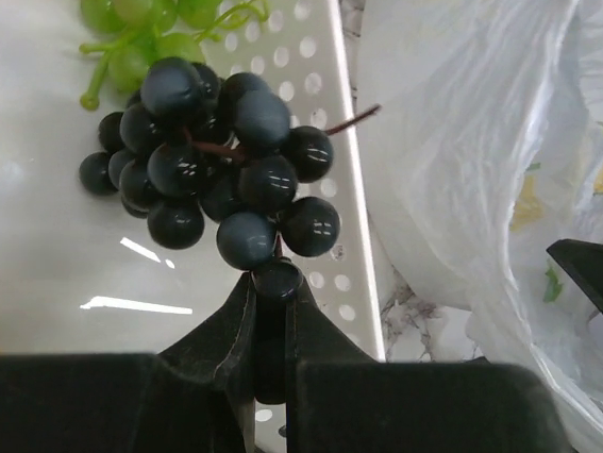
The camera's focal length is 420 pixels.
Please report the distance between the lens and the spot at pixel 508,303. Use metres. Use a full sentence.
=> The distance between the lens and the spot at pixel 508,303 is 0.219 m.
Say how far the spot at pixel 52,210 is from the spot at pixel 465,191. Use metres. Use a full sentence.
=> The real-world distance between the spot at pixel 52,210 and the spot at pixel 465,191 is approximately 0.190 m.
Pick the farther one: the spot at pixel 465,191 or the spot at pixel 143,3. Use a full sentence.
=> Of the spot at pixel 465,191 and the spot at pixel 143,3, the more distant from the viewpoint is the spot at pixel 465,191.
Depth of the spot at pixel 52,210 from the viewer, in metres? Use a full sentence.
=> The distance from the camera to the spot at pixel 52,210 is 0.166 m.
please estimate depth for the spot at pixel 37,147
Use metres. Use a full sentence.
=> The camera sees the spot at pixel 37,147 at a depth of 0.161 m.
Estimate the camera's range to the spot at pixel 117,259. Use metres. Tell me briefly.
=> The depth of the spot at pixel 117,259 is 0.185 m.
